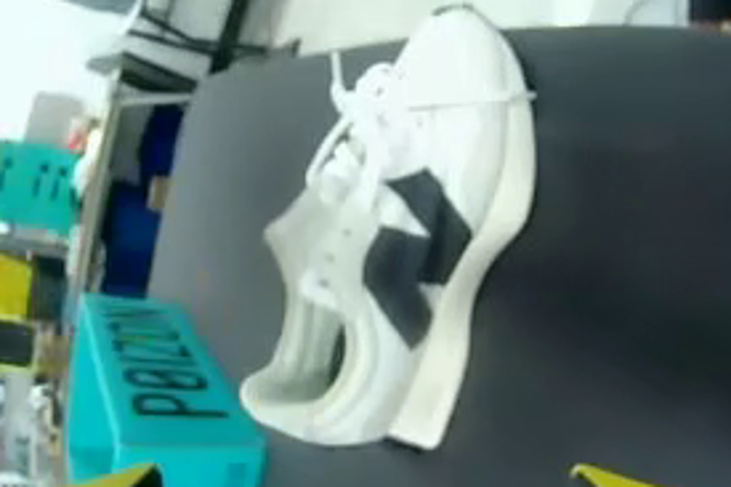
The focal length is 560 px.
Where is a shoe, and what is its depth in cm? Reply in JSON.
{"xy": [416, 190], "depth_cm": 31.6}
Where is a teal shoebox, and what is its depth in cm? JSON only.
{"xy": [150, 397], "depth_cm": 55.2}
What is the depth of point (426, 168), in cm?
31.7
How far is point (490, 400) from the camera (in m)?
0.329
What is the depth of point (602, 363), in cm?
27.1
